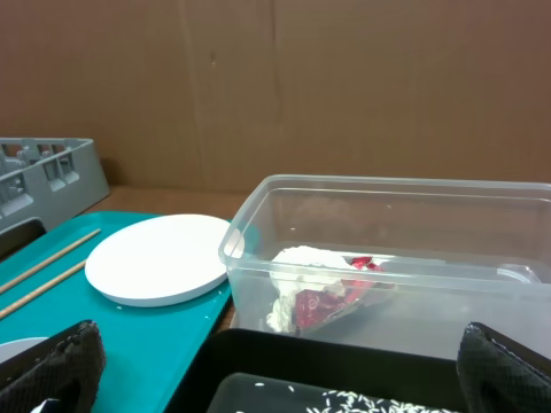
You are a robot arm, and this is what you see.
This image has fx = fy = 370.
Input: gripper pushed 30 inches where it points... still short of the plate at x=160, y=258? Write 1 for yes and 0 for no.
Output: 0
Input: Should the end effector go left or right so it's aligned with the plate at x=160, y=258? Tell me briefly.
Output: Left, as far as I can tell.
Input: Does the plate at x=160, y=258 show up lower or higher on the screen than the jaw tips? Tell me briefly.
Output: The plate at x=160, y=258 is higher in the picture.
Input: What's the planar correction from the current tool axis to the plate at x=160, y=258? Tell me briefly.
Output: It's 5.9 inches left and 7.2 inches down.
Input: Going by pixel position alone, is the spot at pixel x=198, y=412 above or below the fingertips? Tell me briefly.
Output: The spot at pixel x=198, y=412 appears below the fingertips in the photo.
